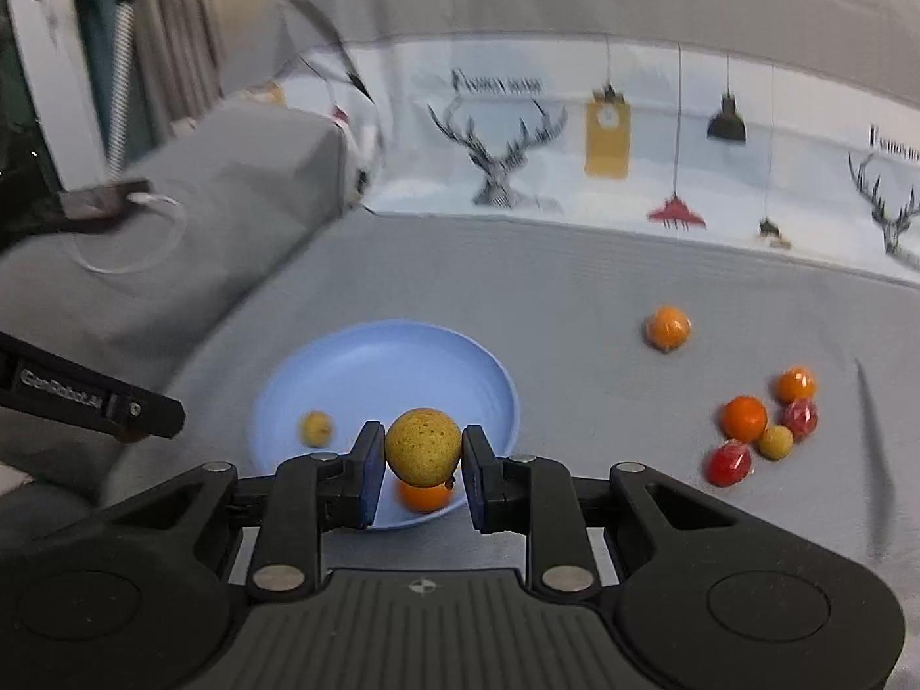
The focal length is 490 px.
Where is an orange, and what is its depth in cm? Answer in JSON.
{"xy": [745, 418], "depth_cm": 30.9}
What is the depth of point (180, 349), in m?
0.403
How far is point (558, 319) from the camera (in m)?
0.454
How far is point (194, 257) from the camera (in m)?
0.405
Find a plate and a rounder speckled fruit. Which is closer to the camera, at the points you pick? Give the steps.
Plate: at (376, 371), depth ≈ 40.9 cm
Rounder speckled fruit: at (731, 460), depth ≈ 28.5 cm
Depths: 28.5 < 40.9
Closer: rounder speckled fruit
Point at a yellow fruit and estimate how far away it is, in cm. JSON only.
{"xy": [424, 439], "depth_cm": 13.2}
